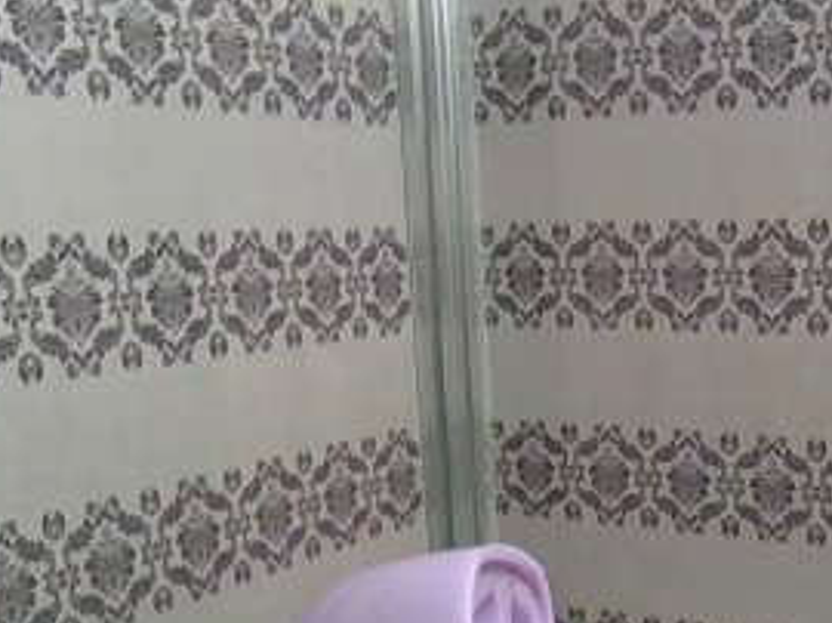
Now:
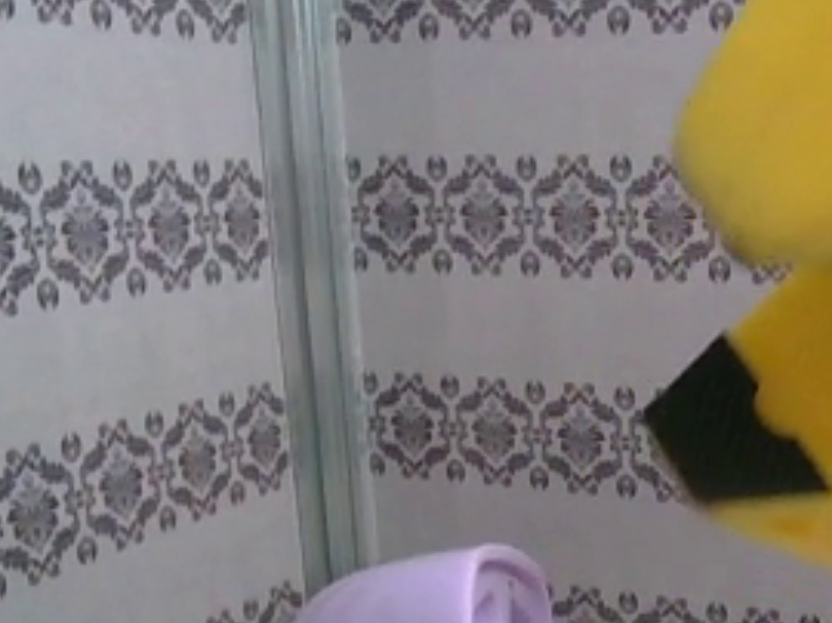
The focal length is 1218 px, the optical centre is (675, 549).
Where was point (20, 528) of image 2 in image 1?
[186, 549]
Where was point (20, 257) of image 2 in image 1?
[196, 312]
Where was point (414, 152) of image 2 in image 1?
[541, 219]
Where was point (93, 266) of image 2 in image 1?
[257, 321]
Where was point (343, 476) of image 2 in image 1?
[471, 514]
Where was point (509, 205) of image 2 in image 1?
[626, 266]
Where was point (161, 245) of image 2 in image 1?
[316, 303]
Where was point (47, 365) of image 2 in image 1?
[215, 406]
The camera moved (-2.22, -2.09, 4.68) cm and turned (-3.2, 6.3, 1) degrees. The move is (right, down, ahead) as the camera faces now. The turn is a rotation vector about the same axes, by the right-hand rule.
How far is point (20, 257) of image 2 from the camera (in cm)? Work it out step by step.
In image 1: (196, 312)
Lens distortion: too large to triangulate
Estimated depth ~ 58.3 cm
